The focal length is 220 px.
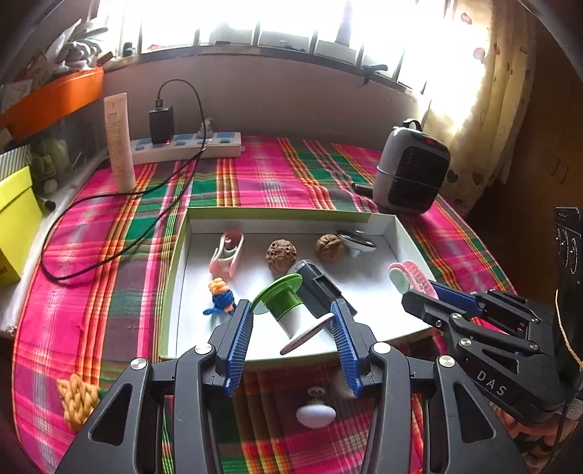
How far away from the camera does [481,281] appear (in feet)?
0.85

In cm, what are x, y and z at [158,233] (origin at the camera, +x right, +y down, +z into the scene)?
(-14.8, -1.6, 22.0)

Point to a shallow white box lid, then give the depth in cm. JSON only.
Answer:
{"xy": [182, 291], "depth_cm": 17.7}

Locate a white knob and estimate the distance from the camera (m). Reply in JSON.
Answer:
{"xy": [315, 414], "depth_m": 0.113}

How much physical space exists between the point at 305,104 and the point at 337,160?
19.0 centimetres

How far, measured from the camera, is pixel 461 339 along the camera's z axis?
0.290ft

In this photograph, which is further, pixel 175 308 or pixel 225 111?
pixel 225 111

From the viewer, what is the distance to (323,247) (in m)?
0.22

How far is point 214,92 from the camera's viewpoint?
402mm

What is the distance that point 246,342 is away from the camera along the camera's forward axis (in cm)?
9.8

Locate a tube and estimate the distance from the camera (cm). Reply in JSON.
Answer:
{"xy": [118, 142], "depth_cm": 20.9}

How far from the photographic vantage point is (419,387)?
0.201 feet

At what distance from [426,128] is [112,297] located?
845mm

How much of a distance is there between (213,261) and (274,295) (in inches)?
3.83

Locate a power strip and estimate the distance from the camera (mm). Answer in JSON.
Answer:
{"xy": [186, 144], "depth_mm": 338}

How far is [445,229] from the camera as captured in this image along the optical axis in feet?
1.11

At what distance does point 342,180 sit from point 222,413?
0.38 meters

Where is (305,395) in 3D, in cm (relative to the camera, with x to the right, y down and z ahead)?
(1.0, 10.8, 13.9)

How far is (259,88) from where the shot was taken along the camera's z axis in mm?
425

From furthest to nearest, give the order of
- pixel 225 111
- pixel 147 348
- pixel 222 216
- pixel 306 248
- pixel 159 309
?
pixel 225 111 → pixel 306 248 → pixel 222 216 → pixel 159 309 → pixel 147 348

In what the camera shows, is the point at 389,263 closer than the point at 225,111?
Yes
